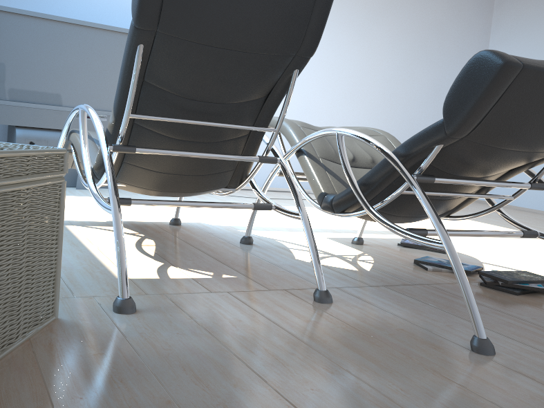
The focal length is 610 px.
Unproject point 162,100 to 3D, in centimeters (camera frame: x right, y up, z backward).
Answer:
(-43, 40, -237)

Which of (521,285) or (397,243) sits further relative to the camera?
(397,243)

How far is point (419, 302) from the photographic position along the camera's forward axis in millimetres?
2471

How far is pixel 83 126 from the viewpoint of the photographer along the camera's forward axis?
268 centimetres

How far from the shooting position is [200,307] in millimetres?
2108

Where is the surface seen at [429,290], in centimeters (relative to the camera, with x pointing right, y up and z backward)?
(69, -38, -271)

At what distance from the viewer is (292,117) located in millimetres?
6908

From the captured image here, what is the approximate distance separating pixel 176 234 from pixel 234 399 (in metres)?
2.15

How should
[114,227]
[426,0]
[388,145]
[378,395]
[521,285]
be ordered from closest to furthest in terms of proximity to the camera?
[378,395] < [114,227] < [521,285] < [388,145] < [426,0]

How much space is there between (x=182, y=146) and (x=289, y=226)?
1844mm

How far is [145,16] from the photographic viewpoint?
6.77 feet

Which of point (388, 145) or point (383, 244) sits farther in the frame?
point (383, 244)

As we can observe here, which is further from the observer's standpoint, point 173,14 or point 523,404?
point 173,14

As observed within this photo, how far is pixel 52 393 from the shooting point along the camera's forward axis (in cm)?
135

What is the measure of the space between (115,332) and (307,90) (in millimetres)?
5501

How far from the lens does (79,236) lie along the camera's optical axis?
3.17 meters

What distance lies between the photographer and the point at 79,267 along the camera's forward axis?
2.51 meters

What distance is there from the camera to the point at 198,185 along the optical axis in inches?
108

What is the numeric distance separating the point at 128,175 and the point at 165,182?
0.16 metres

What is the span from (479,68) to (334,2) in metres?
5.31

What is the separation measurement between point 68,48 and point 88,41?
0.18 m

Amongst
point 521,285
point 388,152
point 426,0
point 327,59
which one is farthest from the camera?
point 426,0

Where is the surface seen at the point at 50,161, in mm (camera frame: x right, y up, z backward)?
(-619, 119, -1710)
